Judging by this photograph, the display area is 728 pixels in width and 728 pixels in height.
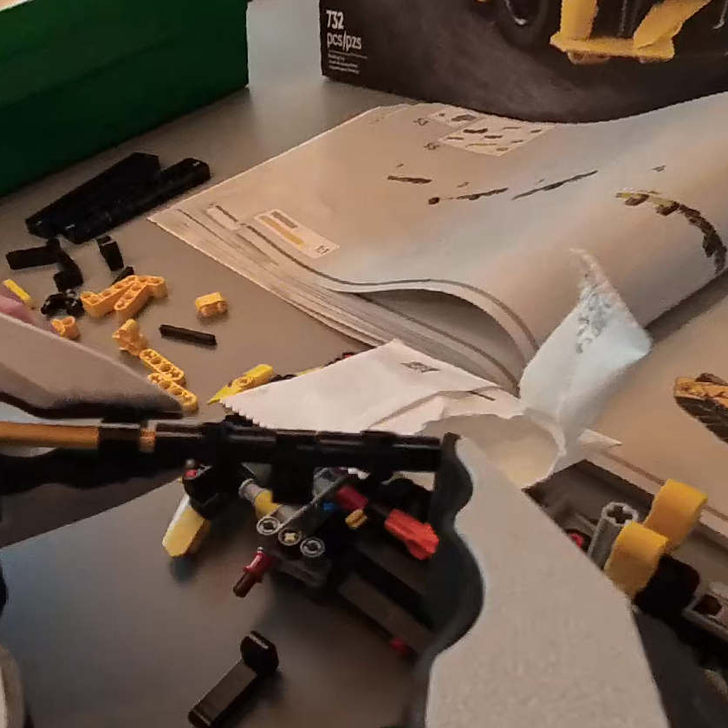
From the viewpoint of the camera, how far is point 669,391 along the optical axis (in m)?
0.283

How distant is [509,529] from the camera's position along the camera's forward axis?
0.107 meters

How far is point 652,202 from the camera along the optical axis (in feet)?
1.023

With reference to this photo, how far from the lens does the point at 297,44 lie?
0.666 meters

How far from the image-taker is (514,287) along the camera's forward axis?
0.901ft

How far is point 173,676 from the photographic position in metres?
0.193
